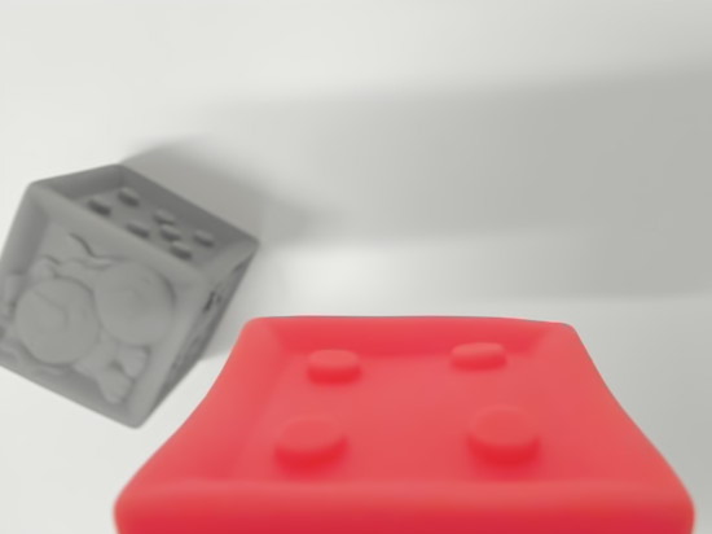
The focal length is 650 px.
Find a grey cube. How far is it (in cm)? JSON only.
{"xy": [122, 275], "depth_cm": 18.2}
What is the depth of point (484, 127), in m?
0.217
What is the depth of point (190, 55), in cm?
21.1
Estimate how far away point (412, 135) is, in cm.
21.8
